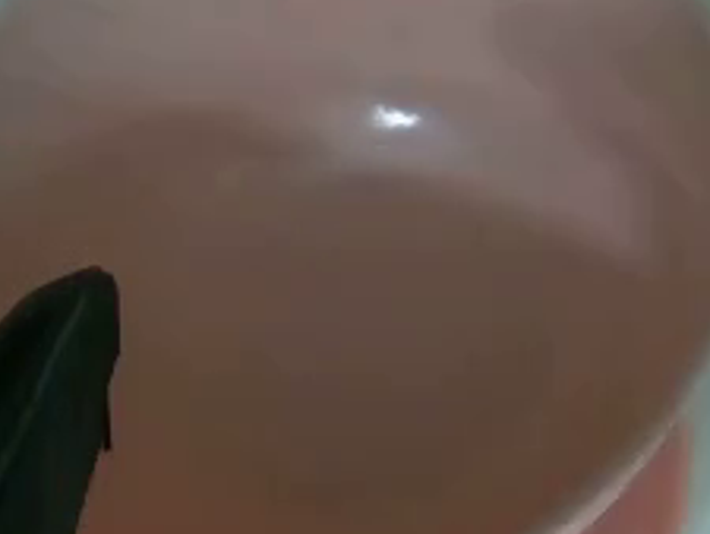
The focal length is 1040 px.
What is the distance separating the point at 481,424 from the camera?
20.3cm

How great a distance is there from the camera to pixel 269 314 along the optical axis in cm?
22.1

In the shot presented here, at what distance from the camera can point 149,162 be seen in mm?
229

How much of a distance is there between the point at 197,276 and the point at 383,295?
4.0 centimetres

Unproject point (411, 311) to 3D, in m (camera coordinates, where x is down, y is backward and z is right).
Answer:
(0.010, -0.215, 0.013)

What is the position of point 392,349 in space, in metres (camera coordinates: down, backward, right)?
(0.017, -0.213, 0.009)

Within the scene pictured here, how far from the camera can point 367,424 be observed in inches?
8.21

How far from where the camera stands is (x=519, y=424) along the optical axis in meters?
0.201

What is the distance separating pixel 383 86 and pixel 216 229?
4.7 cm

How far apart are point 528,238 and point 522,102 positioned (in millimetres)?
29

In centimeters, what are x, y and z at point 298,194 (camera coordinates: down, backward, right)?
(-1.5, -22.8, -1.1)

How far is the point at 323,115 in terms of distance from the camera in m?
0.229

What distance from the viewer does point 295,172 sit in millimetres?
229

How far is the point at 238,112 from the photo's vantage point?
0.755ft

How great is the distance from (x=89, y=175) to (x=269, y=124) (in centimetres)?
3.9

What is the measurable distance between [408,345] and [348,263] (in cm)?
2.2

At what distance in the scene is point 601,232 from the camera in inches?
8.24
